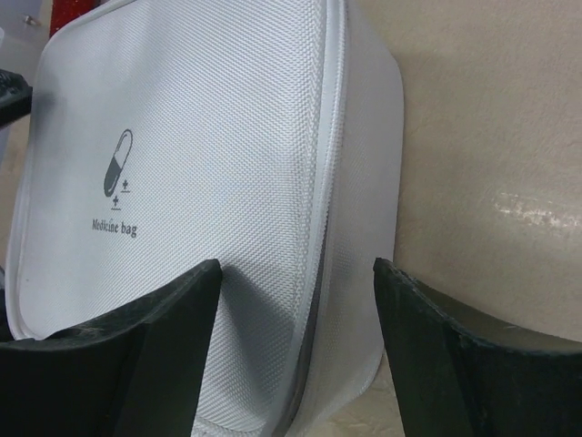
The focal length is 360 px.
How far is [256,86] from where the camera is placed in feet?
0.456

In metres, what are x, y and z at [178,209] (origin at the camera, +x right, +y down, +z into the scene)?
(-0.054, -0.006, 0.160)

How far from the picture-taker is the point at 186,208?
15.7 cm

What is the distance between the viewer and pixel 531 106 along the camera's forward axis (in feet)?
0.562

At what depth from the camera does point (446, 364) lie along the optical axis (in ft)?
0.252

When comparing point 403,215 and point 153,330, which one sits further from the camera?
point 403,215

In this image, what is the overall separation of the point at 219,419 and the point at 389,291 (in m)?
0.083

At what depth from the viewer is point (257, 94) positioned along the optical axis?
0.453 feet

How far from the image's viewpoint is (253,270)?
0.133 m

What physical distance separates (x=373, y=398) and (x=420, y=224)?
0.333 feet

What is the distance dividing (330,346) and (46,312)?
0.636ft

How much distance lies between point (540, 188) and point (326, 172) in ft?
0.373

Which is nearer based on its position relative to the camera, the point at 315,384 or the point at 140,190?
the point at 315,384

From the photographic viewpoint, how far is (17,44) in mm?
387

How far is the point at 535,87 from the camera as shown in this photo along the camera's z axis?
0.171 metres

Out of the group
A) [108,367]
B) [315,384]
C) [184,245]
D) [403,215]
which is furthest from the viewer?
[403,215]

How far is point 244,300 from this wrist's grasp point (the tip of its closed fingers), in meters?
0.026

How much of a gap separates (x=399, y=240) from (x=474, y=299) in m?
0.048

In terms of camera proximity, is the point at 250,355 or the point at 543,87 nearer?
the point at 250,355

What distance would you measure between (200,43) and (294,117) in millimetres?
70

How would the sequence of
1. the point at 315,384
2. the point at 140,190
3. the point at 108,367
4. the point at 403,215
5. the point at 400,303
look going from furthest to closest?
the point at 403,215 → the point at 140,190 → the point at 315,384 → the point at 400,303 → the point at 108,367

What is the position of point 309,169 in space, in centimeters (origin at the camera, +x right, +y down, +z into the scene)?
(0.4, -1.9, 12.4)

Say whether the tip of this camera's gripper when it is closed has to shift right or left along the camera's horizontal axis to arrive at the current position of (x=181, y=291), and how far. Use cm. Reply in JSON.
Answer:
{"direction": "left", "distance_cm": 3.3}

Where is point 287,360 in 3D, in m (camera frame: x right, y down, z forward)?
(-0.004, 0.046, 0.121)

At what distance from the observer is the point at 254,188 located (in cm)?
13.5

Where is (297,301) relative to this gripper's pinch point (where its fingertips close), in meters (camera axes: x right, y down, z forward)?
(0.001, 0.009, -0.027)

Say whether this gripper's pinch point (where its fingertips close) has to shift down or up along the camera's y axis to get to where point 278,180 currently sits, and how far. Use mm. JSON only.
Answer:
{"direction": "up", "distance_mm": 34}
